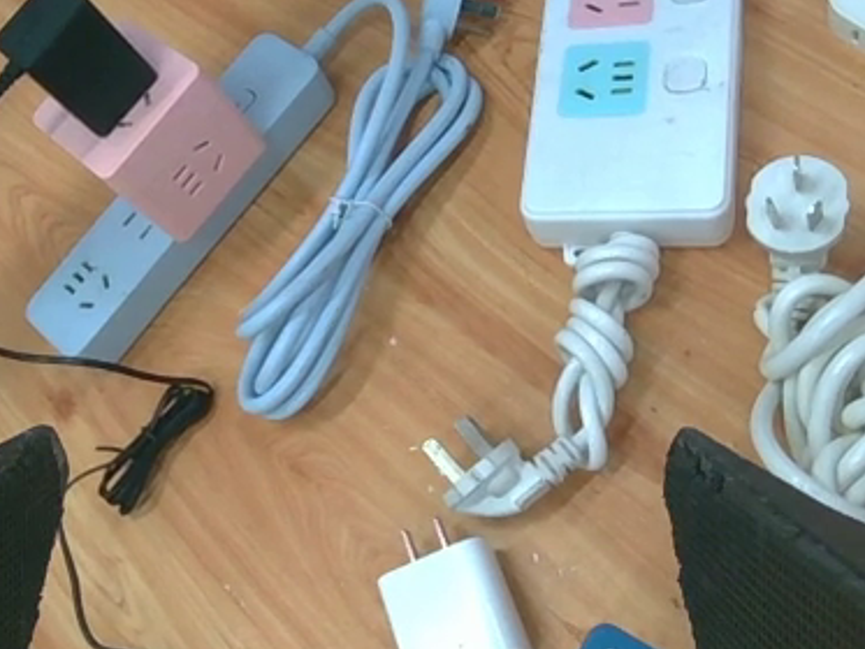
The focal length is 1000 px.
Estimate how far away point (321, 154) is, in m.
0.47
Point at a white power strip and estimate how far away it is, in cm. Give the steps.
Location: (631, 140)
Opposite edges: (543, 4), (740, 11)
Apparent size = √((740 - 543)² + (11 - 4)²) = 197 px
Physical size ≈ 7.9 cm
Depth = focal length × physical size / apparent size = 1000 × 7.9 / 197 = 40.1 cm
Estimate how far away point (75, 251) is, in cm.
45.8
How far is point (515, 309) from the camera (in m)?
0.40
